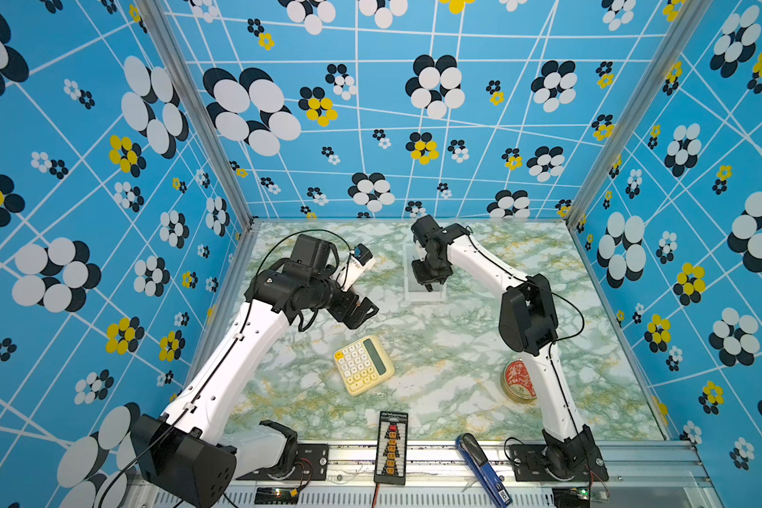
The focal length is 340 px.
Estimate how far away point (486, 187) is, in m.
1.169
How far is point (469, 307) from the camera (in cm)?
100.1
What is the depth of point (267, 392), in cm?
85.4
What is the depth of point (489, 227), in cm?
121.0
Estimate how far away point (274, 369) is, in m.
0.894
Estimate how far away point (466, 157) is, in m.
1.075
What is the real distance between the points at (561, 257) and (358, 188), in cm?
71.3
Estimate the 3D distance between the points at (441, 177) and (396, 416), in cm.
73.9
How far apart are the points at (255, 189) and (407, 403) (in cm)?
83.9
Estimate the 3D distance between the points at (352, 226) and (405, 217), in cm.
20.2
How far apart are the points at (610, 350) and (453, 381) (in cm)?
44.0
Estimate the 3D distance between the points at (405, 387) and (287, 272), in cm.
47.3
